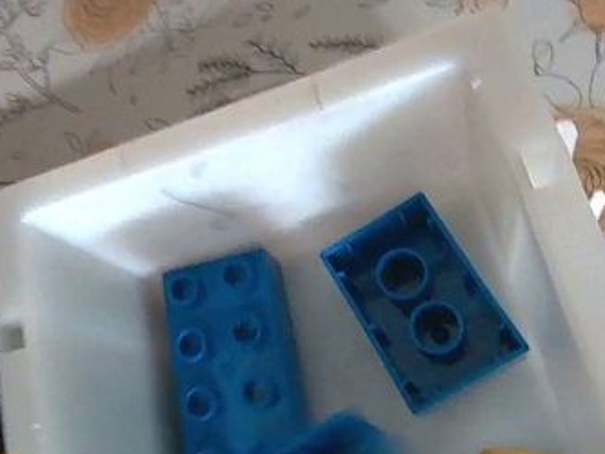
<question>Does pixel column 73, row 327 lie beyond 8 centimeters of the camera? Reply YES or NO.</question>
<answer>YES</answer>
<question>Compute the depth difference, pixel column 151, row 37 minus pixel column 119, row 227. Give it in centimeters. Roughly is fine. Answer in a sentence.</question>
<answer>Measured from the camera, pixel column 151, row 37 sits behind pixel column 119, row 227 by 9 centimeters.</answer>
<question>In this image, which is closer: pixel column 91, row 253 or pixel column 302, row 84? Answer in a sentence.</question>
<answer>Of pixel column 91, row 253 and pixel column 302, row 84, the lower depth value goes to pixel column 302, row 84.</answer>
<question>Determine whether pixel column 115, row 369 is positioned farther from the camera than pixel column 49, row 82. Reply YES or NO.</question>
<answer>NO</answer>
<question>need distance pixel column 91, row 253 to pixel column 302, row 84
Give it in centimeters. Roughly is fine. Answer in a sentence.</question>
<answer>distance from pixel column 91, row 253 to pixel column 302, row 84 is roughly 7 centimeters</answer>
